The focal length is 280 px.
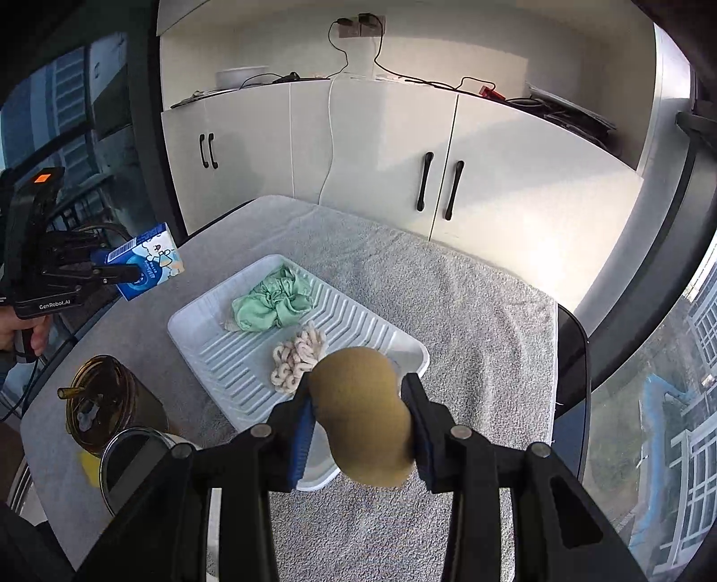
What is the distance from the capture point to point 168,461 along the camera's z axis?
0.057 metres

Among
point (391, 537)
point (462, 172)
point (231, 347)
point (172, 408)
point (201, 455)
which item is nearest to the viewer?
point (201, 455)

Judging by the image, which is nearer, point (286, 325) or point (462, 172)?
point (286, 325)

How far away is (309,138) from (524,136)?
0.464 meters

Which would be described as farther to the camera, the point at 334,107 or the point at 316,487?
the point at 334,107

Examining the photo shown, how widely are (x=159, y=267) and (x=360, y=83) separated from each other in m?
0.496

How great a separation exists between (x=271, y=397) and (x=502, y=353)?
290 millimetres

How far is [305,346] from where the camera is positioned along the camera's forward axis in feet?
0.885

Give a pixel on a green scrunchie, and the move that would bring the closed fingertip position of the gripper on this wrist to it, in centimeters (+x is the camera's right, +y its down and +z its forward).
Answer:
(271, 305), offset (-10.6, -4.3, 18.5)

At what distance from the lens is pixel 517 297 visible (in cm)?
40.6

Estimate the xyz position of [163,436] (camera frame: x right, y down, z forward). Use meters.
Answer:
(-0.121, 0.078, 0.124)

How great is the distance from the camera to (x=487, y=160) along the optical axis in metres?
0.408

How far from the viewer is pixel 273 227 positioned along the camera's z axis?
503mm

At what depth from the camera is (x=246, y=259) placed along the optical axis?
1.404 ft

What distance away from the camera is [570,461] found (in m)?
0.223

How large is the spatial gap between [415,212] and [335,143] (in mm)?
240

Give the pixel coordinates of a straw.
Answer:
(71, 392)

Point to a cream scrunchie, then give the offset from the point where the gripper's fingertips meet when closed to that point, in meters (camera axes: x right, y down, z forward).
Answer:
(295,358), offset (-0.063, 0.011, 0.133)

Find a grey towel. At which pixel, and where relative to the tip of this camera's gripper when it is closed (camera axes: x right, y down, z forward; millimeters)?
(448, 296), offset (130, -58, 263)

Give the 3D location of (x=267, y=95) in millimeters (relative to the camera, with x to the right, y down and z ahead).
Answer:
(-230, -540, 503)

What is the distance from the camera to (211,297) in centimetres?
33.2

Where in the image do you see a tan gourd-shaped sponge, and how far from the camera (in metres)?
(363,417), 0.088 metres
